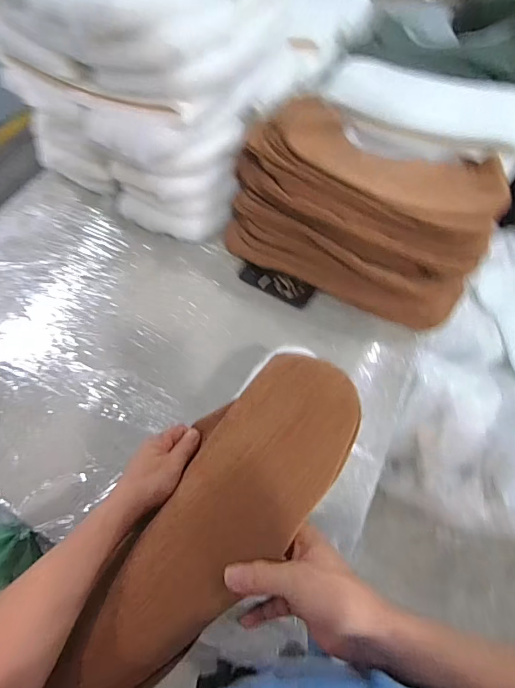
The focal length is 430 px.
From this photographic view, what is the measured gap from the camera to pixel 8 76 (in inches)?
32.09

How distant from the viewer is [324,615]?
0.35 meters

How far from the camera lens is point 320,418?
415 mm

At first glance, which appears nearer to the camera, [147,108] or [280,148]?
[147,108]

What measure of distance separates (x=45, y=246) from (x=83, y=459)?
1.754 feet

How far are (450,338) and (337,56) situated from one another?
0.81 metres

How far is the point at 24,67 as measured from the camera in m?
0.79

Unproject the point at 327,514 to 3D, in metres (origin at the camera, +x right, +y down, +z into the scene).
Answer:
(0.110, 0.268, 0.697)

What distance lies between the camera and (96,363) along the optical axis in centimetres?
81.5

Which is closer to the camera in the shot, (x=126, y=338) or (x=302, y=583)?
(x=302, y=583)

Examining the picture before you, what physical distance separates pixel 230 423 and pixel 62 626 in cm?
24.4

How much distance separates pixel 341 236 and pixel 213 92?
0.34 meters

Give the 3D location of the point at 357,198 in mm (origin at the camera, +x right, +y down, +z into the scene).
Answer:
(180, -267, 777)

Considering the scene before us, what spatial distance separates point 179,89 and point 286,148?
22.0 cm

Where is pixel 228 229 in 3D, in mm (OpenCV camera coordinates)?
(-67, -261, 954)

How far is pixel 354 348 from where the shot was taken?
82.3cm

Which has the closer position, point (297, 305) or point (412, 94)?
point (297, 305)

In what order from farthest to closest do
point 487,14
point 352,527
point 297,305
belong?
point 487,14 > point 297,305 > point 352,527

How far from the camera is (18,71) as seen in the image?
2.621 ft

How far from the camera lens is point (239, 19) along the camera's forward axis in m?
0.70

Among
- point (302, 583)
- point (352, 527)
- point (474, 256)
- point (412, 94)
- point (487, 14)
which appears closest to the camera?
point (302, 583)

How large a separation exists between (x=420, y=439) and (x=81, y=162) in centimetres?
109.6

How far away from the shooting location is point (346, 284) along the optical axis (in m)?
0.86
